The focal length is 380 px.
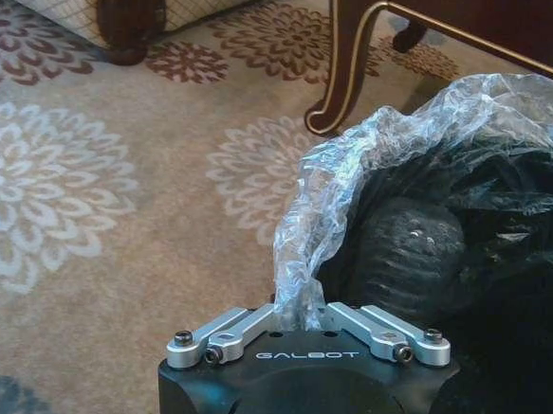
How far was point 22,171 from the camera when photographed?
647mm

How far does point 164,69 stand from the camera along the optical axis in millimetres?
959

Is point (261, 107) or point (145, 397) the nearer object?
point (145, 397)

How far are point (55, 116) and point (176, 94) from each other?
26.7cm

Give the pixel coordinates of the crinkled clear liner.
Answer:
(369,162)

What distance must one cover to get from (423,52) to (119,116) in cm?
113.8

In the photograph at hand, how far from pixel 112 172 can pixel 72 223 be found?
0.422ft

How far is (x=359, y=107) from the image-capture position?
103.2 centimetres

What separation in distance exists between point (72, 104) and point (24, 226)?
0.331 meters

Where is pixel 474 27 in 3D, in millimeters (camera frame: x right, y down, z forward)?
(325, -294, 614)

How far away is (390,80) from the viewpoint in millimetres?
1184

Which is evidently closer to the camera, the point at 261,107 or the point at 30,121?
the point at 30,121

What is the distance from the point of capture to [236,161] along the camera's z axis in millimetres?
778

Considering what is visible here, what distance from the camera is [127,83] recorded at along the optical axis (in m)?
0.885

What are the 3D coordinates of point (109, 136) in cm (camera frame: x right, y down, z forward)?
(-33.5, -14.1, 75.2)

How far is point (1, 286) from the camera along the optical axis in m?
0.510

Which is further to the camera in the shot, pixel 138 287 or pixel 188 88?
pixel 188 88

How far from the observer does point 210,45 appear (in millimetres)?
1099
